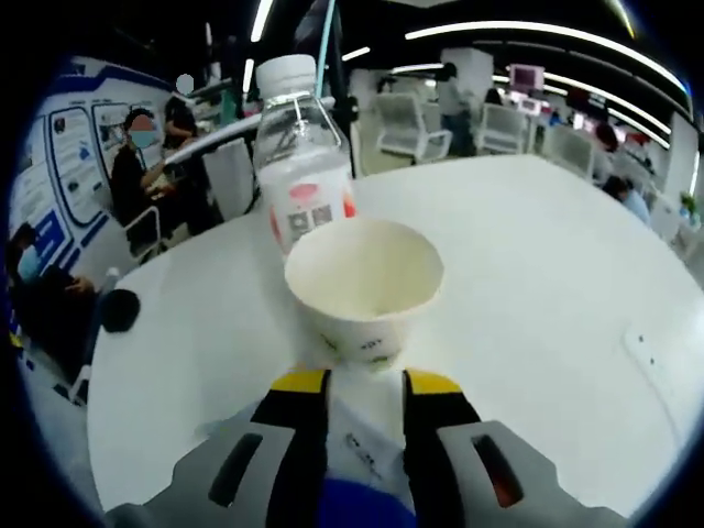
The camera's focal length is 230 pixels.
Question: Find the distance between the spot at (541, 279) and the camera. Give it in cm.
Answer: Maybe 18.7 cm.

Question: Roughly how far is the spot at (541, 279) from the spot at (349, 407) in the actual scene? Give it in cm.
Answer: Close to 21.3 cm.

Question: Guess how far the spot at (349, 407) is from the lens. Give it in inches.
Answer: The spot at (349, 407) sits about 4.6 in away.

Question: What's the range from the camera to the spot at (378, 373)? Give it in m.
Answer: About 0.142 m.

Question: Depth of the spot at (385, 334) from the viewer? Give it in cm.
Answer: It's about 9.2 cm away.

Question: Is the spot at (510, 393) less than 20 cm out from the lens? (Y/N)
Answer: Y.

